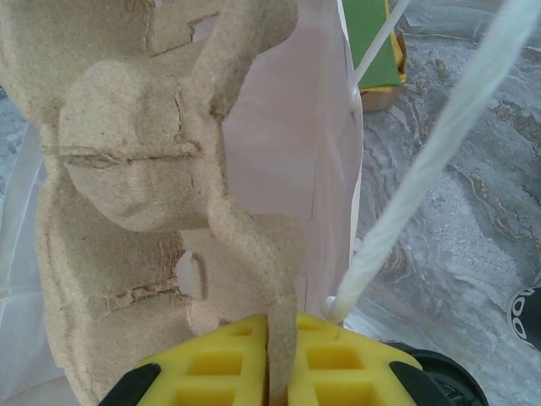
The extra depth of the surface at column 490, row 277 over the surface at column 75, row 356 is 236 mm.
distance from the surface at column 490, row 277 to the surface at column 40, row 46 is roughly 415 mm
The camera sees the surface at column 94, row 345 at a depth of 114 mm.
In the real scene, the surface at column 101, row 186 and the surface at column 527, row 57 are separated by 497 mm, point to point.
